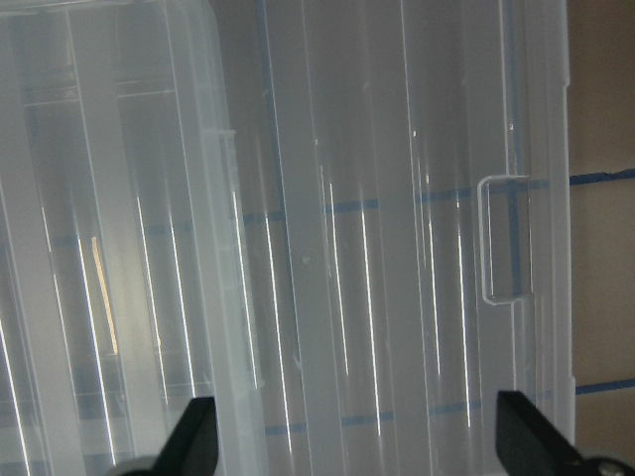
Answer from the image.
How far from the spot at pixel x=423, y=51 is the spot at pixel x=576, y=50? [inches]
6.3 inches.
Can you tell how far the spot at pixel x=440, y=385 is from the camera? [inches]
20.4 inches.
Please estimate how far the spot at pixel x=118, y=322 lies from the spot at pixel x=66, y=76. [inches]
10.0 inches.
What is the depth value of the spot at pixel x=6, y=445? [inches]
19.8 inches.
